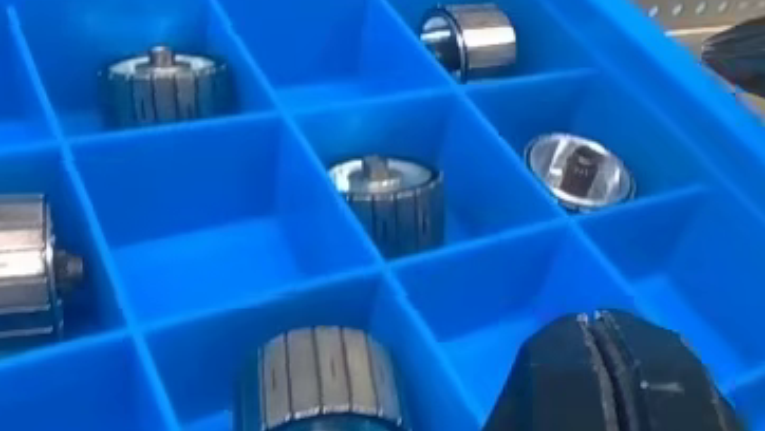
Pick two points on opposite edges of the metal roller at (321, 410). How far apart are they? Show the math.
Actual span ≈ 3.1 cm
Edges: (234, 424), (401, 398)
Apparent span = √((401 − 234)² + (424 − 398)²) = 169 px
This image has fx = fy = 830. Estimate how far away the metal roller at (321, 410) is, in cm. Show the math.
Depth = focal length × actual span ÷ apparent span = 830 × 3.1 ÷ 169 = 15.2 cm
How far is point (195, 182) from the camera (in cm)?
20.2
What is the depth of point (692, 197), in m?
0.226
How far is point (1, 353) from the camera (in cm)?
16.2
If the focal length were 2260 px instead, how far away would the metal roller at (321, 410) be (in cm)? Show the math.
Depth = focal length × actual span ÷ apparent span = 2260 × 3.1 ÷ 169 = 41.5 cm
